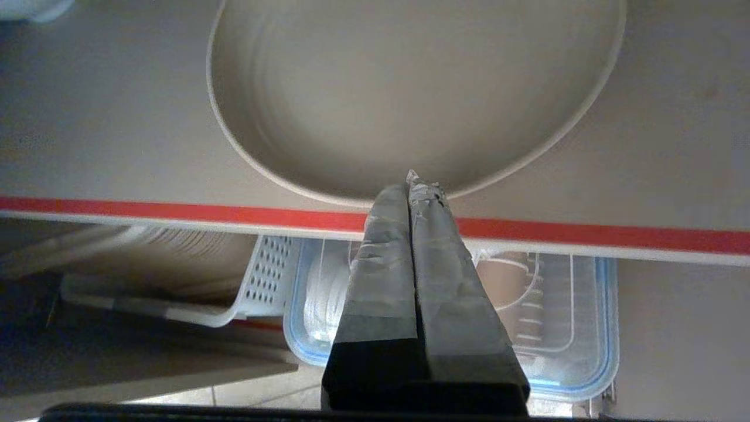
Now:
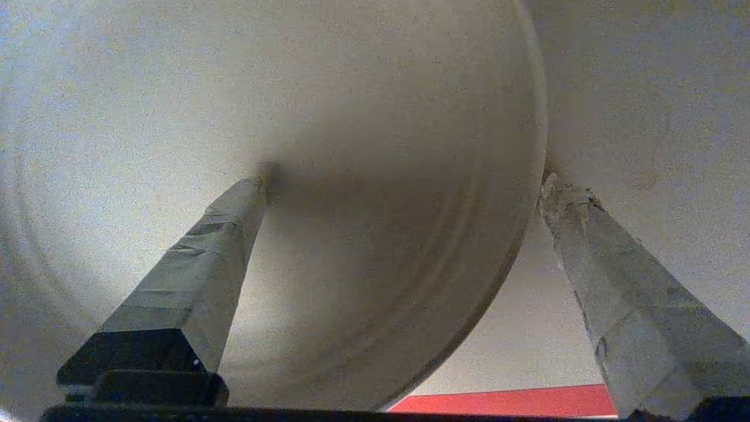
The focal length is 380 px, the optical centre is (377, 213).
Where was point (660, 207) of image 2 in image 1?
[720, 119]
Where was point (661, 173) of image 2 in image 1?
[723, 95]
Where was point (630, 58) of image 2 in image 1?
[702, 18]
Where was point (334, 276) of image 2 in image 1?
[455, 144]
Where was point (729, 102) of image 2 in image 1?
out of view
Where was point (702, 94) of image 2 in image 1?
out of view
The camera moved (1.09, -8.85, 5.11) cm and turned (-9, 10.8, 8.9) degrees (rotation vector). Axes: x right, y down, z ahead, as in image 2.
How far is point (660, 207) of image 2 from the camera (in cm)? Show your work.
Match in image 1: (720, 119)
Lens distortion: small
With the camera's turn undone = (720, 119) rotated by (9, -10.8, -8.9) degrees = (602, 26)
Parallax in y = 26 - 207 = -181 px
Pixels from centre = 26 - 213 = -187 px
Depth = (focal length × move down - pixels from centre × move ahead) / parallax = (380 × (-8.85) - (-187) × 5.11) / (-181) = (-3363 - (-955.57)) / (-181) = -2407.43 / (-181) = 13.3 cm
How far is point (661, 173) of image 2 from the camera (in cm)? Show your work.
Match in image 1: (723, 95)
Lens distortion: small
With the camera's turn undone = (723, 95) rotated by (9, -10.8, -8.9) degrees = (604, 2)
Parallax in y = 2 - 173 = -171 px
Pixels from centre = 2 - 213 = -211 px
Depth = (focal length × move down - pixels from centre × move ahead) / parallax = (380 × (-8.85) - (-211) × 5.11) / (-171) = (-3363 - (-1078.21)) / (-171) = -2284.79 / (-171) = 13.4 cm
